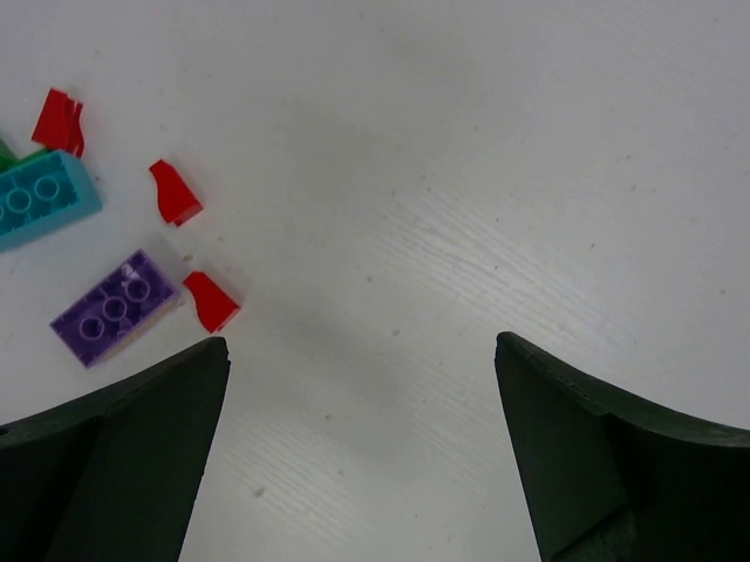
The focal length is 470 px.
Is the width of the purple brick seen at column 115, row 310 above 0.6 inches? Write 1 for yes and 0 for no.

1

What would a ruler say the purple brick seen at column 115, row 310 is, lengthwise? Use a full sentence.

The object referred to as the purple brick seen at column 115, row 310 is roughly 2.4 inches long.

